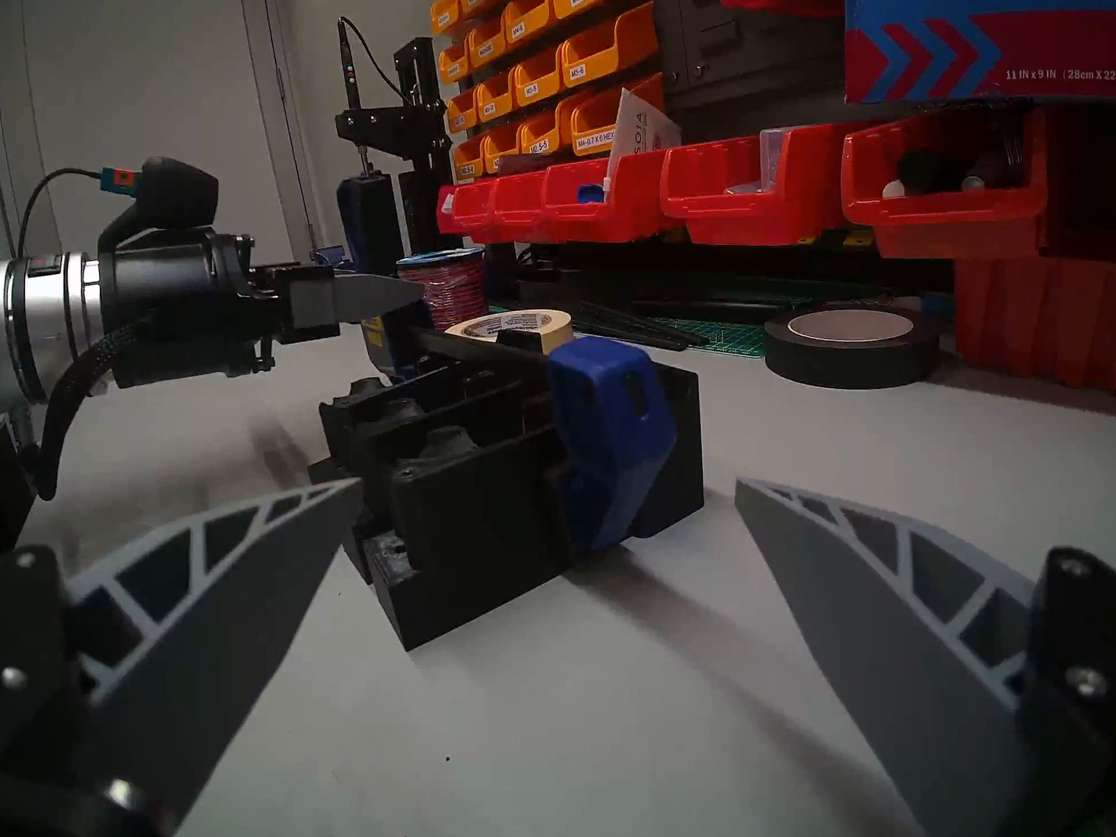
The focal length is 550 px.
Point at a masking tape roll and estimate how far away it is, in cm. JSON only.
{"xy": [555, 325], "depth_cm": 46.6}
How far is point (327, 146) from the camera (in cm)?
198.8
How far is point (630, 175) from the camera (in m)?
0.459
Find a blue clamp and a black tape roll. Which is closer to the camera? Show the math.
Blue clamp: pixel (610, 407), depth ≈ 15.1 cm
Black tape roll: pixel (838, 344), depth ≈ 32.2 cm
Comparison: 15.1 < 32.2
Closer: blue clamp
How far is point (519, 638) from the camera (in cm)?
17.3
